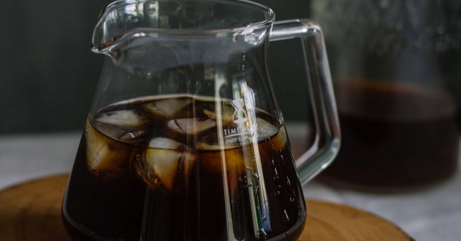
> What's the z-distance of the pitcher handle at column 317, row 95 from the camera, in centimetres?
49.1 centimetres from the camera.
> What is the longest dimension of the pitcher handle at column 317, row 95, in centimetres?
About 7.6 centimetres.
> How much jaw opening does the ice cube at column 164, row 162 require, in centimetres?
Something like 2.5 centimetres.
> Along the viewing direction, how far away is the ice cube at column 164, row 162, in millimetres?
Looks like 409 millimetres.
